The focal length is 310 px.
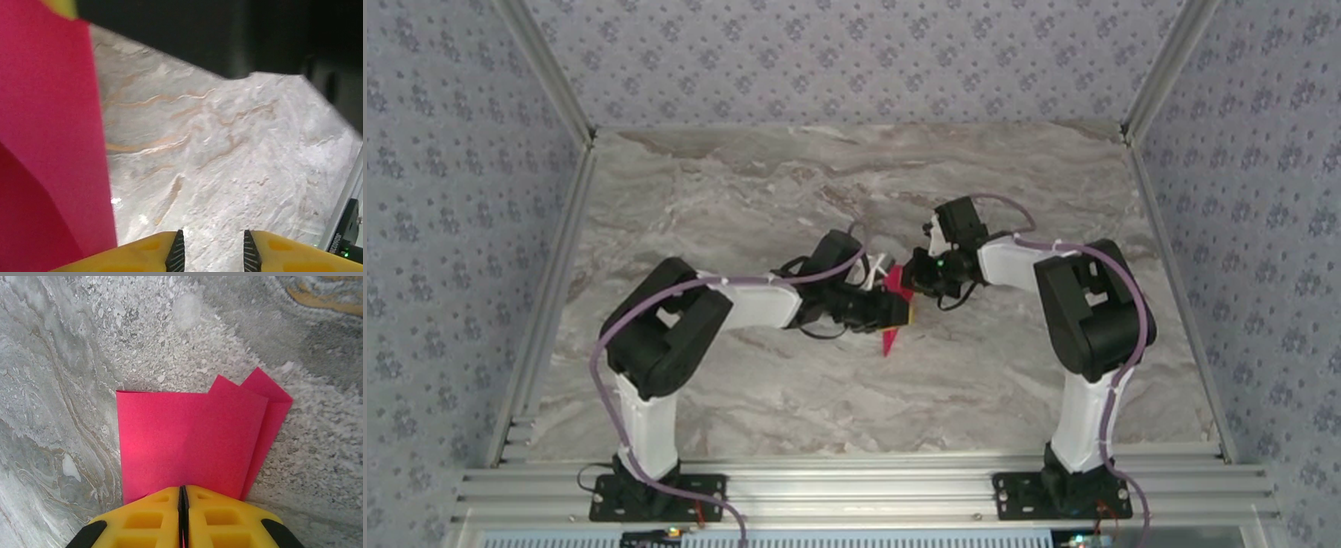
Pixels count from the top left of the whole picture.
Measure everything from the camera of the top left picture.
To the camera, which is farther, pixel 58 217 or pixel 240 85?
pixel 240 85

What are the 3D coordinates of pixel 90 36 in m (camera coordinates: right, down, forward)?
(-0.029, -0.032, 0.102)

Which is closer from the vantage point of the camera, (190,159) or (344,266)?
(344,266)

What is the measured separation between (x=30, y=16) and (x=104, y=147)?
4.6 centimetres

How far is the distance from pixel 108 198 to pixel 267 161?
127 millimetres

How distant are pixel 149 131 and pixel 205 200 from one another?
5.4cm

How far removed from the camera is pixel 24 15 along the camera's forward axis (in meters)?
0.085

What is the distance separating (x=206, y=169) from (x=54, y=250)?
0.079 metres

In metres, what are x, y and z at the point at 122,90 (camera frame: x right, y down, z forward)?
(-0.021, -0.016, 0.113)

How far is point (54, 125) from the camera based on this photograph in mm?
96

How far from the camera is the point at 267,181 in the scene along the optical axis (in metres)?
0.210

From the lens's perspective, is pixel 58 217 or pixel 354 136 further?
pixel 354 136

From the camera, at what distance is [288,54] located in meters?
0.061

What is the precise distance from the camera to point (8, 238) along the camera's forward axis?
0.292ft

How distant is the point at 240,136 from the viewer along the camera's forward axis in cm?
17.7

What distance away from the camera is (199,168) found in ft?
0.497

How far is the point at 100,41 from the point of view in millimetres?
105
